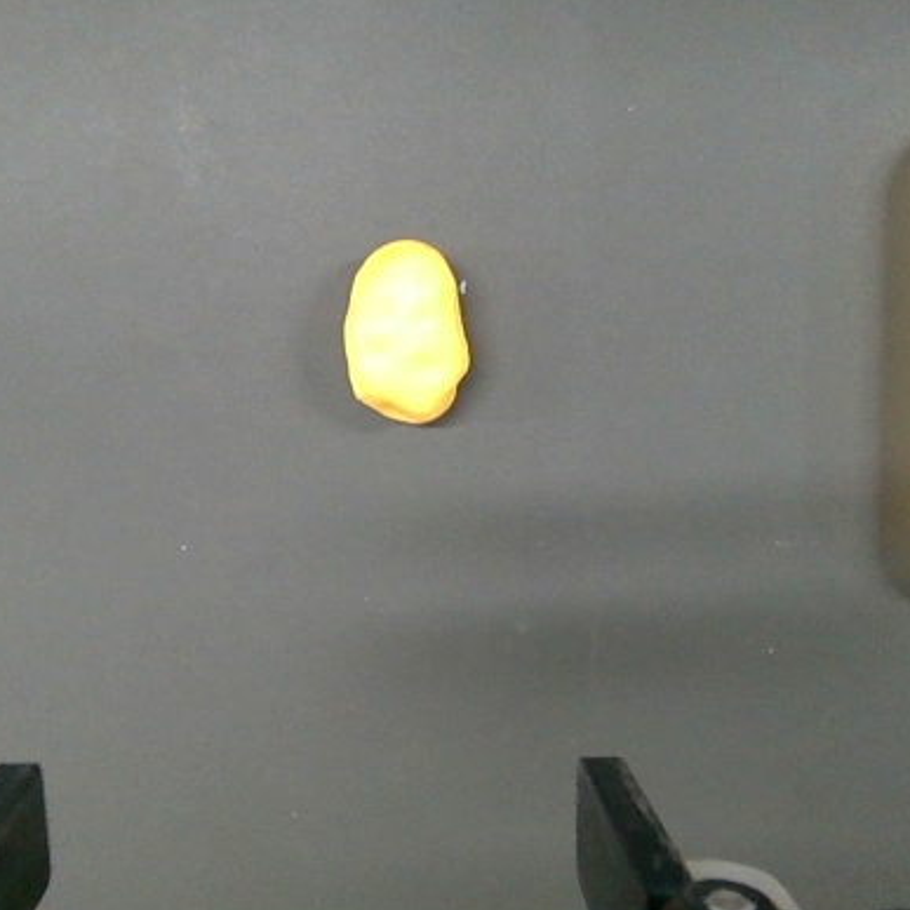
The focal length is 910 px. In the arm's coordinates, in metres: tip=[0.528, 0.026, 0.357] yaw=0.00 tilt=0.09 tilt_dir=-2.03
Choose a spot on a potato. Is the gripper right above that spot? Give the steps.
Potato: pixel (410, 332)
Spot straight below the gripper: (380, 475)
Offset right in the image ≈ 0.017 m
Offset up in the image ≈ 0.082 m
Image right, in the arm's axes = (cos(yaw), sin(yaw)) = (cos(0.00), sin(0.00)) = (1.000, 0.000)
Image up, in the arm's axes = (-sin(yaw), cos(yaw)) = (0.000, 1.000)
Move = offset right · image right + offset up · image up = 0.017 · (1.000, 0.000) + 0.082 · (0.000, 1.000) = (0.017, 0.082) m
Target = tip + move = (0.528, 0.026) + (0.017, 0.082) = (0.545, 0.108) m
Distance to move = √(0.017² + 0.082²) = 0.084 m
Lined up (within 0.02 m)? 0.084 ≥ 0.02, so no
